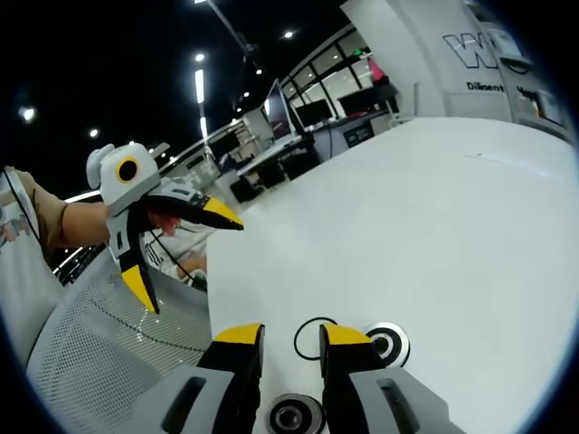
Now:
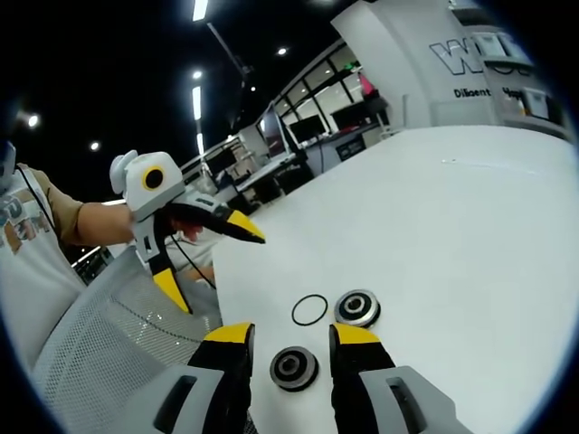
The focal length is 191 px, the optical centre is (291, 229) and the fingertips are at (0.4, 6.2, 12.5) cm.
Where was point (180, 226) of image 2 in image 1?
[157, 219]
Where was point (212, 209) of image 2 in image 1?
[188, 198]
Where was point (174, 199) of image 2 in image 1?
[149, 191]
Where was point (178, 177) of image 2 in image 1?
[153, 168]
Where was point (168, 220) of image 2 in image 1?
[146, 213]
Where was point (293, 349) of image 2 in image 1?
[292, 397]
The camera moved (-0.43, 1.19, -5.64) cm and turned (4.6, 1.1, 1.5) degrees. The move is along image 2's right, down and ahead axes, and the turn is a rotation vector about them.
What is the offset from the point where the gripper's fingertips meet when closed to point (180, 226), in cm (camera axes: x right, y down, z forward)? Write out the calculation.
Match in image 1: (157, 219)
Lens distortion: too large to triangulate
Depth by eye ≈ 22.0 cm
Right of the camera ≈ -14.6 cm
Down from the camera ≈ -0.4 cm
From the fingertips = (right, down, depth) - fingertips = (-14.6, -0.4, 22.0) - (0.4, 6.2, 12.5) = (-15.0, -6.6, 9.5) cm
Between the fingers? no
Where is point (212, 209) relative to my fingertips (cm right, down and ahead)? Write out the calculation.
Match in image 1: (188, 198)
Lens distortion: too large to triangulate
Depth by eye ≈ 19.9 cm
Right of the camera ≈ -8.9 cm
Down from the camera ≈ -2.2 cm
From the fingertips = (right, down, depth) - fingertips = (-8.9, -2.2, 19.9) - (0.4, 6.2, 12.5) = (-9.3, -8.4, 7.4) cm
Between the fingers? no
